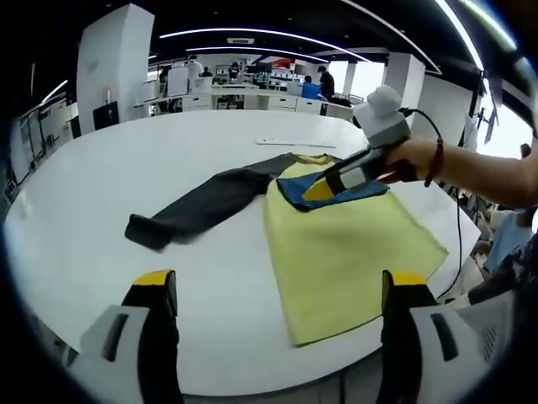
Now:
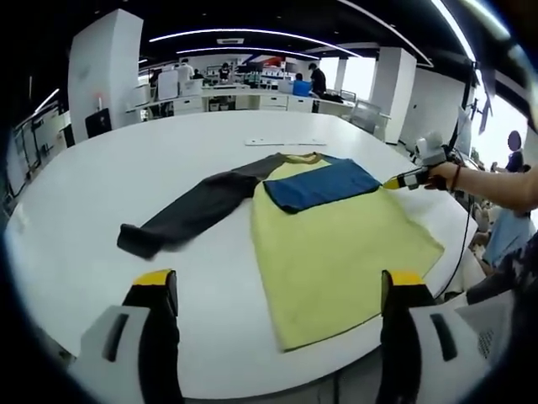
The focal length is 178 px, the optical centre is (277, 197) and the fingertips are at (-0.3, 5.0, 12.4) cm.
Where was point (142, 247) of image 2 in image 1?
[152, 238]
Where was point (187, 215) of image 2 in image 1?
[199, 208]
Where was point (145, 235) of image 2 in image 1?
[156, 226]
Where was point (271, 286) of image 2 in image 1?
[284, 282]
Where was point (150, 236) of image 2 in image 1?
[160, 227]
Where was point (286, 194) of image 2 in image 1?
[298, 192]
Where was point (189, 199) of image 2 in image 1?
[201, 192]
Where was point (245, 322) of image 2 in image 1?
[257, 317]
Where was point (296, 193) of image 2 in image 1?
[308, 192]
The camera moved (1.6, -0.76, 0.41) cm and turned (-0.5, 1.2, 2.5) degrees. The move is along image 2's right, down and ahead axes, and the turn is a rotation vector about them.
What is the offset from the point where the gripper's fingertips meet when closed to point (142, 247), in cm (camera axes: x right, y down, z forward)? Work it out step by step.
Same point in image 1: (152, 238)
Lens distortion: too large to triangulate
Estimated depth ≈ 20.7 cm
Right of the camera ≈ -20.7 cm
Down from the camera ≈ 7.7 cm
From the fingertips = (right, down, depth) - fingertips = (-20.7, 7.7, 20.7) - (-0.3, 5.0, 12.4) = (-20.4, 2.7, 8.3) cm
Is that point where the fingertips would close? no
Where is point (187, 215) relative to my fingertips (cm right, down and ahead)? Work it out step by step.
Same point in image 1: (199, 208)
Lens distortion: small
Without the rotation = (199, 208) rotated by (0.5, -1.2, -2.5) degrees = (195, 210)
Disparity in x = 195 - 187 = 8 px, too small to triangulate
Estimated depth ≈ 26.9 cm
Right of the camera ≈ -15.0 cm
Down from the camera ≈ 2.9 cm
From the fingertips = (right, down, depth) - fingertips = (-15.0, 2.9, 26.9) - (-0.3, 5.0, 12.4) = (-14.7, -2.1, 14.5) cm
Is that point where the fingertips would close? no
